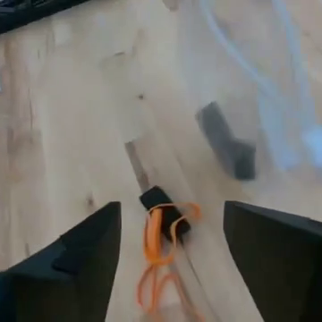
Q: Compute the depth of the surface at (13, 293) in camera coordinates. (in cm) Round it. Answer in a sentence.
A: The surface at (13, 293) is at a depth of 3 cm.
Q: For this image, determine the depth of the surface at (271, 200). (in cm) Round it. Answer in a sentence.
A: From the lens, the surface at (271, 200) is about 26 cm away.
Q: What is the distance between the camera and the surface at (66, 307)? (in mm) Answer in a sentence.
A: Looking through the camera, the surface at (66, 307) is about 51 mm away.
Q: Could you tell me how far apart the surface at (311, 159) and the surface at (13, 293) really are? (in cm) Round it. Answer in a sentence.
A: The surface at (13, 293) lies at a distance from the surface at (311, 159) of about 28 cm.
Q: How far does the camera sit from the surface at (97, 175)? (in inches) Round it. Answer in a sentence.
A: From the lens, the surface at (97, 175) is about 12 in away.
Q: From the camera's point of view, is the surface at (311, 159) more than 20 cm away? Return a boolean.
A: true
